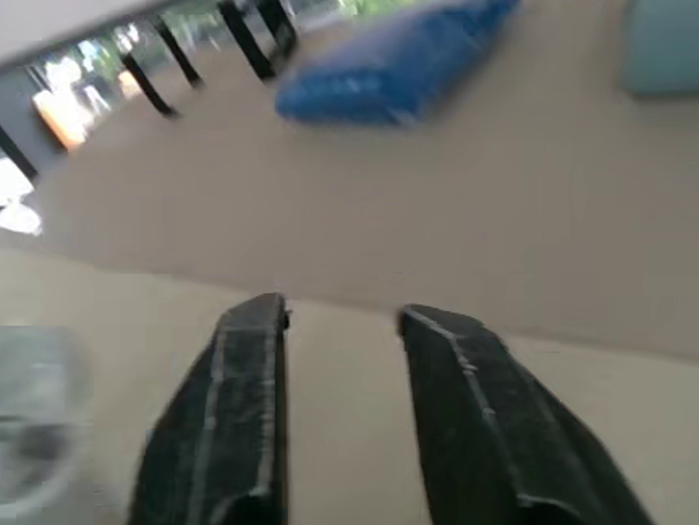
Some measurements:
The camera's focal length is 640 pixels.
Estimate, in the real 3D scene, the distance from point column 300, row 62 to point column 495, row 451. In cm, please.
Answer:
approximately 64.8 centimetres
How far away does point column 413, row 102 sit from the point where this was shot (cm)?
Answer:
approximately 44.7 centimetres
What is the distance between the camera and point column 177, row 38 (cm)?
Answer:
approximately 71.8 centimetres
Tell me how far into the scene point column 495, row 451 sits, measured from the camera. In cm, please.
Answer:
approximately 6.5 centimetres
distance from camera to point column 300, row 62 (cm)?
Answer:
approximately 66.6 centimetres
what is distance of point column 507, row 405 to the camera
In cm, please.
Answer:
approximately 6.9 centimetres
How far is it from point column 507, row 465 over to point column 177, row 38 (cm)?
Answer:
approximately 74.6 centimetres
